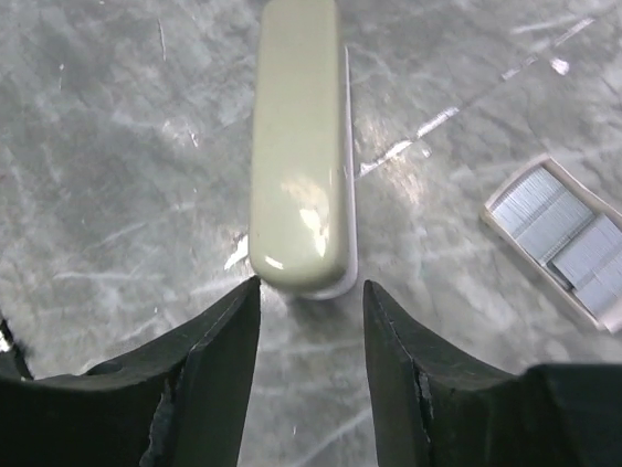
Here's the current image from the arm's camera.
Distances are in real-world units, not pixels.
dist point (336, 277) to point (228, 178) ... 8.2 cm
measured depth of point (128, 325) ... 18.6 cm
measured distance point (558, 211) to point (376, 88) ... 8.5 cm
